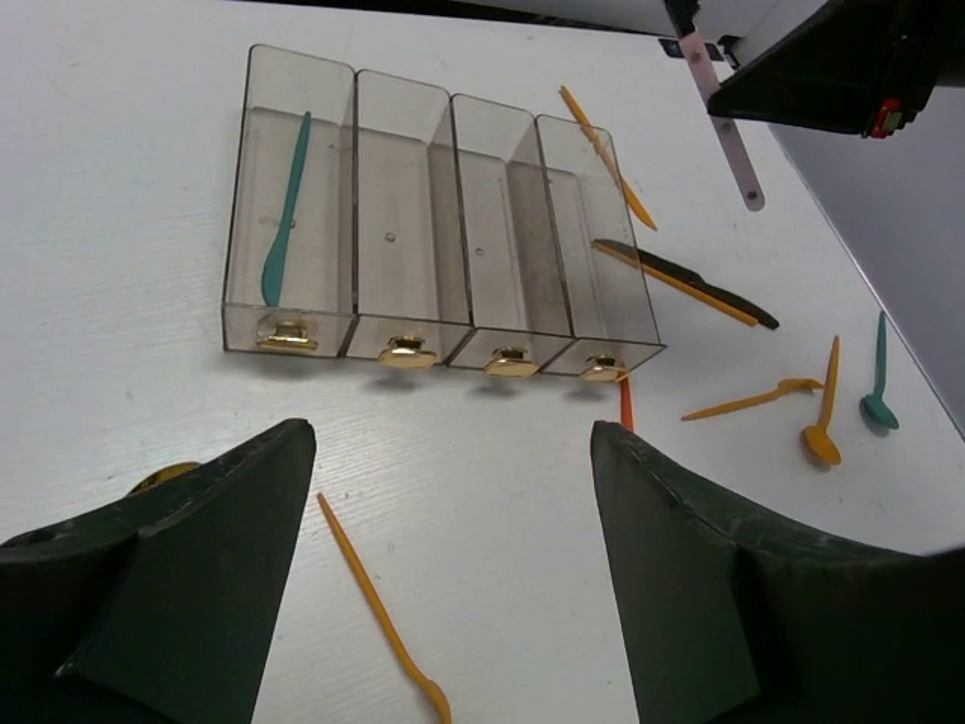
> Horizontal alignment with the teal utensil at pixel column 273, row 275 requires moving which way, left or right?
Left
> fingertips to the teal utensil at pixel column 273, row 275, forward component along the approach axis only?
24.1 centimetres
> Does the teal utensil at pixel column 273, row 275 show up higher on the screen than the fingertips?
Yes
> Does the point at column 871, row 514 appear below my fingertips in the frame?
Yes
